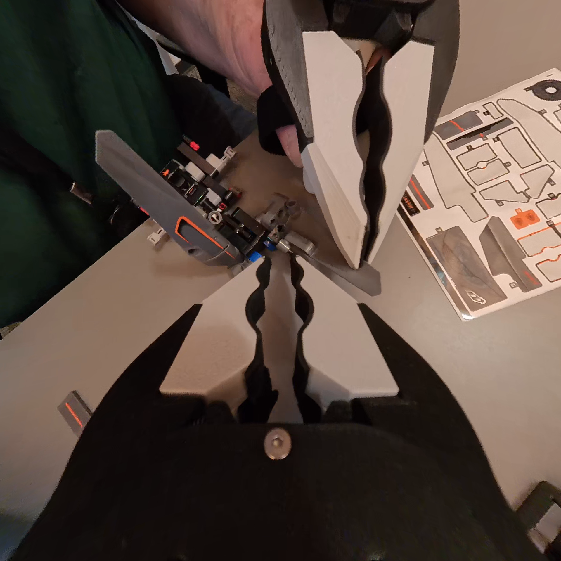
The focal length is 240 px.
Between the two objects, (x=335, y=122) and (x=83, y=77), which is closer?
(x=335, y=122)

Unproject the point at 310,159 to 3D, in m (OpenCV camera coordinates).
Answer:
(0.014, -0.055, 0.107)

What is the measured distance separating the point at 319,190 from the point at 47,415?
259mm

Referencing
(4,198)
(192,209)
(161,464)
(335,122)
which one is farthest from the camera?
(4,198)

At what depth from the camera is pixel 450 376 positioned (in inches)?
5.69

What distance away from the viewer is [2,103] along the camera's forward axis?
0.504ft

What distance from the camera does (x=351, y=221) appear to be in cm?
11.3

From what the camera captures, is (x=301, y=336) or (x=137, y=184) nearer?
(x=301, y=336)

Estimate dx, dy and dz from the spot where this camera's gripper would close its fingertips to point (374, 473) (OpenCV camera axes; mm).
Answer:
(18, 52, -107)

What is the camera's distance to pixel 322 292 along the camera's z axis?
10.0 centimetres

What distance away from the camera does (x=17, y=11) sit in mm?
147

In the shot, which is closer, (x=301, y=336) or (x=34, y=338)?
(x=301, y=336)

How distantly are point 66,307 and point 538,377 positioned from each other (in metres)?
0.346

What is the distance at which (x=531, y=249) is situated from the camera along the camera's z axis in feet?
0.507

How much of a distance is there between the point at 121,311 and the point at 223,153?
0.237m

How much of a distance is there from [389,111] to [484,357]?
0.491 ft

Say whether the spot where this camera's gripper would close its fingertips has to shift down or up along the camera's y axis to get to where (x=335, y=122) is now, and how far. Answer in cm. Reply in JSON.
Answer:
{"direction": "up", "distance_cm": 5.4}

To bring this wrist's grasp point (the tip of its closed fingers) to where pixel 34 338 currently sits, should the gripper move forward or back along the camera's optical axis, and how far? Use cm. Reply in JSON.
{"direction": "forward", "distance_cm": 5.2}

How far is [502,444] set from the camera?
0.132 metres

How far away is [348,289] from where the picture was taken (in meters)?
0.169

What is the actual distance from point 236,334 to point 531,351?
0.177m

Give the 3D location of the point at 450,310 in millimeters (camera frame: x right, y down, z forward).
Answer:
(111, 20, 154)

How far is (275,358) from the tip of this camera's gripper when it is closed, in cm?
7.1

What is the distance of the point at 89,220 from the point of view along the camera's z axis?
0.211m

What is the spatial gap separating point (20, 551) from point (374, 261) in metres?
0.182

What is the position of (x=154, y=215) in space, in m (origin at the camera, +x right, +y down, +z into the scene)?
(-0.069, -0.035, 0.128)

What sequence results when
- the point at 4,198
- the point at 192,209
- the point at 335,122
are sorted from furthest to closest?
the point at 4,198, the point at 192,209, the point at 335,122
